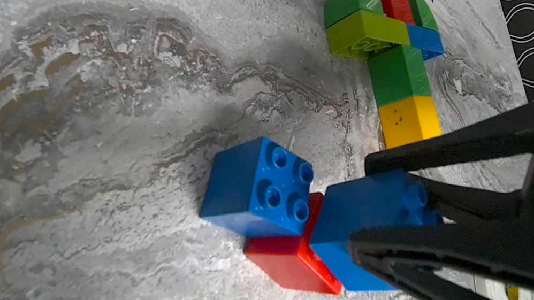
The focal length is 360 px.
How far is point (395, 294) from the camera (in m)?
0.25
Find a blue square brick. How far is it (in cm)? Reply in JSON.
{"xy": [258, 187], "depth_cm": 14.7}
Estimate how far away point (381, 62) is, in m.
0.29
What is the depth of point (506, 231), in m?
0.10
